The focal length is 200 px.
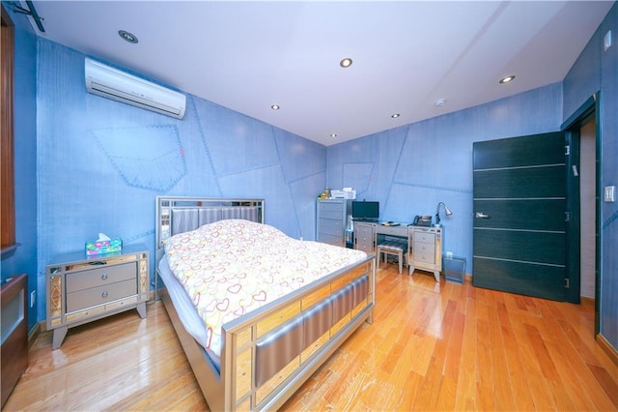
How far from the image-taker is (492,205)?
9.54 feet

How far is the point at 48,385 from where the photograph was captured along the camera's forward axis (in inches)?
52.9

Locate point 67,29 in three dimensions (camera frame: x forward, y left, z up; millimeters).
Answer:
(1809, 2180, 1588)

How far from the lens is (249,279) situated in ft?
4.49

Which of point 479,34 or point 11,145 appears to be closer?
point 11,145

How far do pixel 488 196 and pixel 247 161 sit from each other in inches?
149

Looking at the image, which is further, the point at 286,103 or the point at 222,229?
the point at 286,103

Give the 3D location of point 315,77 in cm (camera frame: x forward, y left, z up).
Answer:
(243, -8, 155)

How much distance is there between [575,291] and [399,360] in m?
2.68

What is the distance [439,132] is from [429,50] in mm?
2005

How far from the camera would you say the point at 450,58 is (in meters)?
2.11

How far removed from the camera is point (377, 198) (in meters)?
4.44

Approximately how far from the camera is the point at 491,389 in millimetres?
1347

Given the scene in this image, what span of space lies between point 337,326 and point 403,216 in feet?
10.0

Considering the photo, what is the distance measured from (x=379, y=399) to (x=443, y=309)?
1608 millimetres

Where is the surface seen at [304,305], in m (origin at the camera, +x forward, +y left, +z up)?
(1.35, 0.03, -0.67)

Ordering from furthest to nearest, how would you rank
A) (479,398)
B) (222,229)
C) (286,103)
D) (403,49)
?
(286,103)
(222,229)
(403,49)
(479,398)

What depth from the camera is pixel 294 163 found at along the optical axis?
4371 millimetres

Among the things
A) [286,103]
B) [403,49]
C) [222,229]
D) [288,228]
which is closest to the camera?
[403,49]

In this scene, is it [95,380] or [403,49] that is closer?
[95,380]

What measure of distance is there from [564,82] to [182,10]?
4365 mm

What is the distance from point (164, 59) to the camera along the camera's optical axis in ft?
7.03

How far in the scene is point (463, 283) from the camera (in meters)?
3.15
